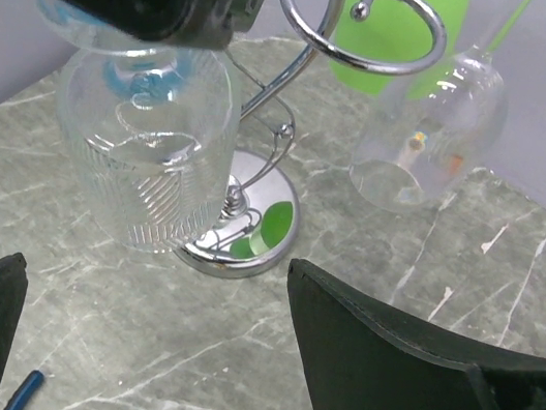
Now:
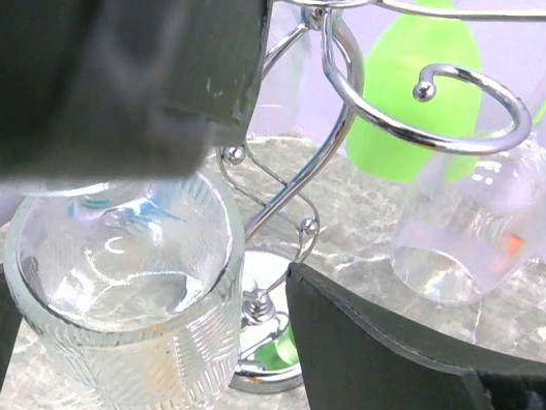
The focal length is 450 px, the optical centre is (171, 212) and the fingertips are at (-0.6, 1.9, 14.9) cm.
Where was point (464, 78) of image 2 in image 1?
[405, 0]
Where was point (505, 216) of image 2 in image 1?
[451, 136]
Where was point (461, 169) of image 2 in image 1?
[422, 88]
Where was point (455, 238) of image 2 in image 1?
[410, 154]
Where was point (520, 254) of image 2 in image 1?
[459, 170]
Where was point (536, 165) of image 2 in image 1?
[488, 88]
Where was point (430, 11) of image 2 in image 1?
out of view
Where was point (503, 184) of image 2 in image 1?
[454, 105]
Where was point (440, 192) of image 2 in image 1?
[398, 109]
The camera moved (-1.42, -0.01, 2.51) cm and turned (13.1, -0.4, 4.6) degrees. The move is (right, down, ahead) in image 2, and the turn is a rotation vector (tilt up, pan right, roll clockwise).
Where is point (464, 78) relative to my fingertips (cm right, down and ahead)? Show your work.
Match in image 1: (405, 0)
Lens distortion: small
With the camera's turn undone = (405, 0) rotated by (-13.1, 0.4, -4.6) degrees = (378, 98)
Shift in x = 378 - 464 = -86 px
Pixels from centre = 378 - 171 = 207 px
Depth = (focal length × move right - pixels from centre × move ahead) / shift = (450 × (-1.42) - 207 × 2.51) / (-86) = (-639 - 519.57) / (-86) = -1158.57 / (-86) = 13.5 cm
Right of the camera = (x - centre x) × depth / focal length = (464 - 171) × 13.5 / 450 = 8.8 cm
Down from the camera = (y - centre y) × depth / focal length = (78 - 212) × 13.5 / 450 = -4.0 cm
Offset = (right, down, depth) - fingertips = (8.8, -4.0, 13.5) - (-0.6, 1.9, 14.9) = (9.4, -5.9, -1.4) cm
Would the fingertips close on that exact spot? no
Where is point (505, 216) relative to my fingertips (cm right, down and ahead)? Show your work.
Match in image 1: (451, 136)
Lens distortion: small
With the camera's turn undone = (451, 136) rotated by (-13.1, 0.4, -4.6) degrees = (448, 217)
Shift in x = 448 - 505 = -57 px
Pixels from centre = 448 - 171 = 277 px
Depth = (focal length × move right - pixels from centre × move ahead) / shift = (450 × (-1.42) - 277 × 2.51) / (-57) = (-639 - 695.27) / (-57) = -1334.27 / (-57) = 23.4 cm
Right of the camera ≈ 17.6 cm
Down from the camera ≈ 0.2 cm
Offset = (right, down, depth) - fingertips = (17.6, 0.2, 23.4) - (-0.6, 1.9, 14.9) = (18.2, -1.7, 8.5) cm
Would the fingertips close on that exact spot? no
